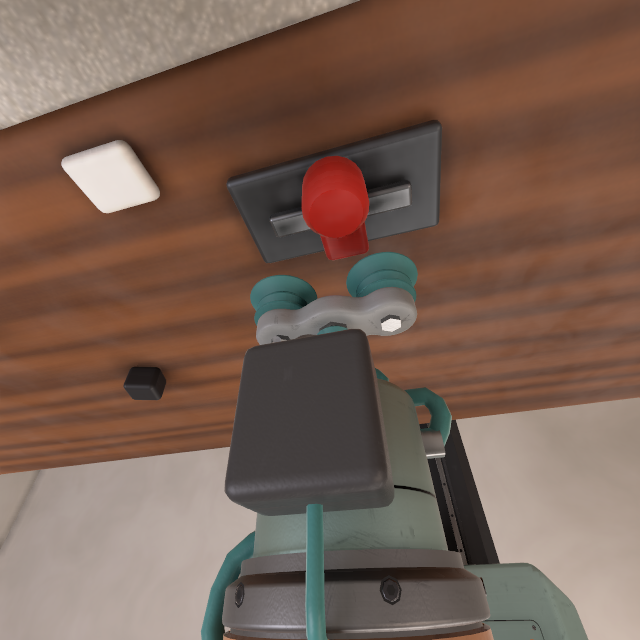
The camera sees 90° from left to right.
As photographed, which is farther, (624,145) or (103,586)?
(103,586)

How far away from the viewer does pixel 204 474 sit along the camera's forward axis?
206.6 centimetres

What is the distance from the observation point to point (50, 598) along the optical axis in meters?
1.84

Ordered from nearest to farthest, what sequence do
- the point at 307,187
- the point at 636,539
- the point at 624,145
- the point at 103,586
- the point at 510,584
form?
the point at 307,187 → the point at 624,145 → the point at 510,584 → the point at 636,539 → the point at 103,586

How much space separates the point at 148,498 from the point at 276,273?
2.45m

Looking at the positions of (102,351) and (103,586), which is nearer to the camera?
(102,351)

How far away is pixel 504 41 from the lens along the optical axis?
0.391 ft

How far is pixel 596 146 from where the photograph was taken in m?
0.15

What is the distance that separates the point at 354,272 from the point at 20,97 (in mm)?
146

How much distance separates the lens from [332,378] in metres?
0.07

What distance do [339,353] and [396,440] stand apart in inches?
1.25

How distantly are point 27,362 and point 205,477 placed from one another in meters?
2.08

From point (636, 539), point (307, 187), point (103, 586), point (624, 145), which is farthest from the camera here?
point (103, 586)

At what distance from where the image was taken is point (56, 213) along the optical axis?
0.17 meters

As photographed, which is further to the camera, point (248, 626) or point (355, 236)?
point (355, 236)

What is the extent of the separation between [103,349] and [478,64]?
0.987 ft

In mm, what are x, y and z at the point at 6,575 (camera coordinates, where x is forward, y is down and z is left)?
(1984, 1581, 1940)

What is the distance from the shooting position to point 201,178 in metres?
0.16

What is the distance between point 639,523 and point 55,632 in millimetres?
2959

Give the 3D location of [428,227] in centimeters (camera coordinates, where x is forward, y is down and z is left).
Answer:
(17.2, -5.0, -5.8)

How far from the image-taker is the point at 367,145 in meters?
0.14

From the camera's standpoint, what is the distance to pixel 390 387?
0.316 feet

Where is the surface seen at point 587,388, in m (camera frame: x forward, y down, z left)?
(0.336, 0.072, -0.280)
